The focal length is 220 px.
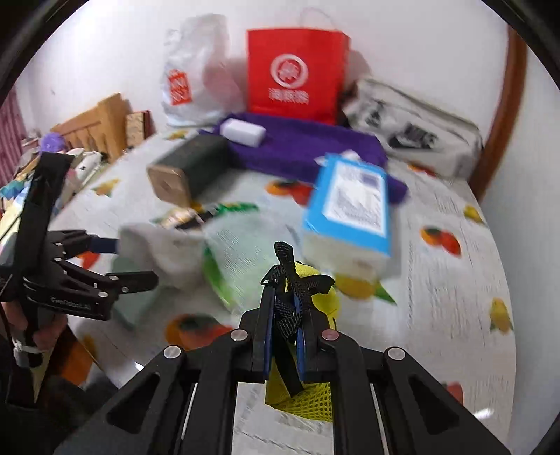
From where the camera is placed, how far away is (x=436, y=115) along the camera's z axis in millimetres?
344

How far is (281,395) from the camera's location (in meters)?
0.087

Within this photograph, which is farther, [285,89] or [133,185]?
[285,89]

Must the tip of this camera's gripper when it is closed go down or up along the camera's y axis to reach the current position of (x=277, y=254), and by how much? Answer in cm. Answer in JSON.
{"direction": "up", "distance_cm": 2.6}

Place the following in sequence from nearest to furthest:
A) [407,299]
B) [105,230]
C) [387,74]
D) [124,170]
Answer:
[407,299] → [105,230] → [124,170] → [387,74]

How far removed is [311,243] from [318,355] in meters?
0.141

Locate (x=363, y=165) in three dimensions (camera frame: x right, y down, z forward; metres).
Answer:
(0.111, -0.102, 0.276)

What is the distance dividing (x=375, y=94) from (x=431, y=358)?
1.652 ft

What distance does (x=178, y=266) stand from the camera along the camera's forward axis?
19.0cm

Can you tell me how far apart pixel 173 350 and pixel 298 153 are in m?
0.398

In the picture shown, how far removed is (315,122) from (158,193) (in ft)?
1.215

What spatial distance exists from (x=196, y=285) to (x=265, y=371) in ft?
0.567

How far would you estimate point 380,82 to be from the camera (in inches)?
13.88

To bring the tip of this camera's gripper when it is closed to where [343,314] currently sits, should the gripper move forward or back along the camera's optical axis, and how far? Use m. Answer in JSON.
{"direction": "forward", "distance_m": 0.069}

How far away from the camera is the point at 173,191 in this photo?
0.276 metres

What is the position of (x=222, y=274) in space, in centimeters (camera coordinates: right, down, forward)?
(-5.5, 3.2, 18.4)

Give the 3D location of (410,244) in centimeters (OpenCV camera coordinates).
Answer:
(17.4, 0.9, 26.3)

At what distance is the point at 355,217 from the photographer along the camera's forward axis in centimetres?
20.6

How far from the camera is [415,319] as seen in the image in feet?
0.626

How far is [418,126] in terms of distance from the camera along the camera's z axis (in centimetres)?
36.4

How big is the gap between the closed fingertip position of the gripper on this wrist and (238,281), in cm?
6.7

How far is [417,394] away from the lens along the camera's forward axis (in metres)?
0.047

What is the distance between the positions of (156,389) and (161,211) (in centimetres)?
29.3

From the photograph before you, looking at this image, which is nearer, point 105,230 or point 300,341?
point 300,341

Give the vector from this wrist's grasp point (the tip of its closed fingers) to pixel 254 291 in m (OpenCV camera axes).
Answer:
(-0.027, 0.009, 0.051)

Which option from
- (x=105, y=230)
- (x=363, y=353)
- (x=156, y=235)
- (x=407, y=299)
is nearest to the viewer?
(x=363, y=353)

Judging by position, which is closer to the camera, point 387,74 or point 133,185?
point 133,185
